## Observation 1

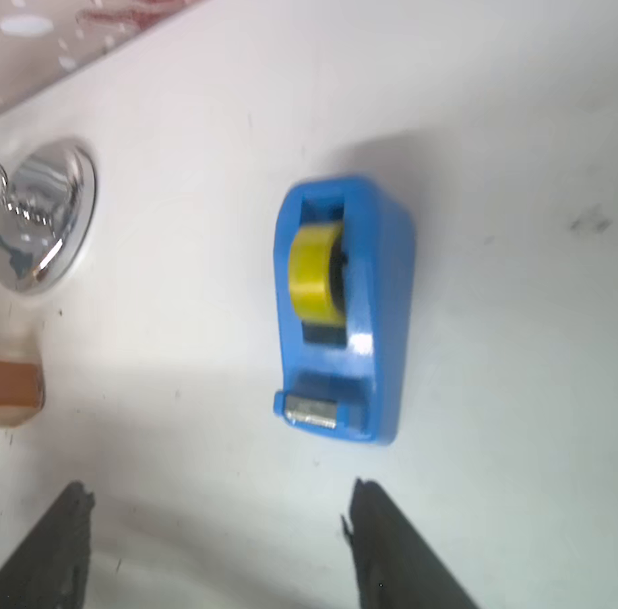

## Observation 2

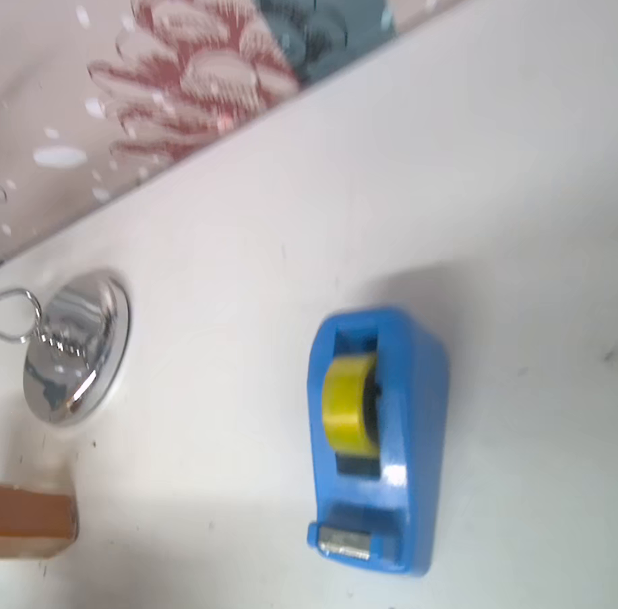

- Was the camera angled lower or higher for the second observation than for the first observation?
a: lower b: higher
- b
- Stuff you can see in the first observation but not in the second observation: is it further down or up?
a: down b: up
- a
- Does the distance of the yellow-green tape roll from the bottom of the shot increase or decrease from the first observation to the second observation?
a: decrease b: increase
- a
